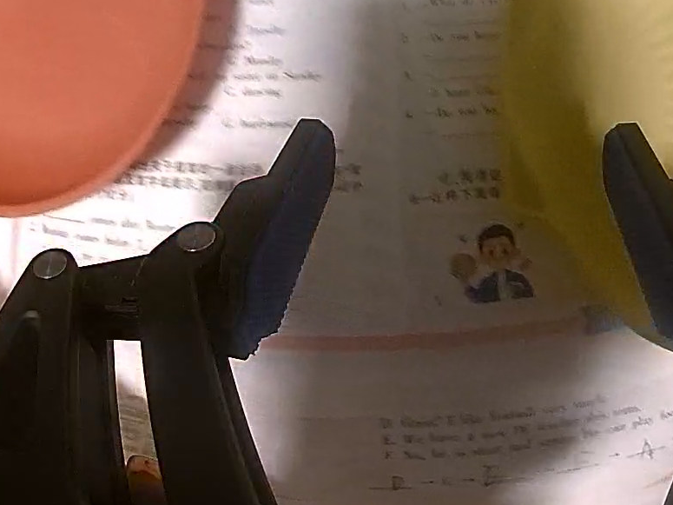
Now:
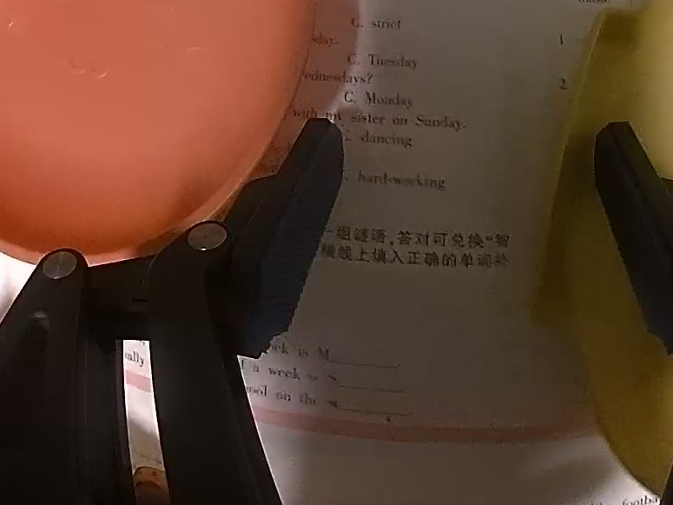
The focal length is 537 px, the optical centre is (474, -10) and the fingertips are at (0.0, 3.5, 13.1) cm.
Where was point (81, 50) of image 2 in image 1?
[31, 47]
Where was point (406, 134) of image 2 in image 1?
[277, 87]
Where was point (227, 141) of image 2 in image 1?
[155, 110]
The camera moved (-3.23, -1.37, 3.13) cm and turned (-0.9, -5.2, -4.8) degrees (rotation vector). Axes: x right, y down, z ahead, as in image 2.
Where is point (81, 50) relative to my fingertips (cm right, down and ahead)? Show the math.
In image 1: (31, 47)
Lens distortion: too large to triangulate
Depth ≈ 12.9 cm
Right of the camera ≈ -11.9 cm
Down from the camera ≈ 1.8 cm
From the fingertips = (right, down, depth) - fingertips = (-11.9, 1.8, 12.9) - (0.0, 3.5, 13.1) = (-11.9, -1.7, -0.2) cm
Between the fingers? no
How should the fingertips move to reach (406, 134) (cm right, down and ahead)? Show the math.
In image 1: (277, 87)
Lens distortion: too large to triangulate
Depth ≈ 13.3 cm
Right of the camera = (x - centre x) × depth / focal length = (406 - 474) × 13.3 / 537 = -1.7 cm
Down from the camera = (y - centre y) × depth / focal length = (134 - (-10)) × 13.3 / 537 = 3.6 cm
From the fingertips = (right, down, depth) - fingertips = (-1.7, 3.6, 13.3) - (0.0, 3.5, 13.1) = (-1.7, 0.1, 0.2) cm
Between the fingers? yes
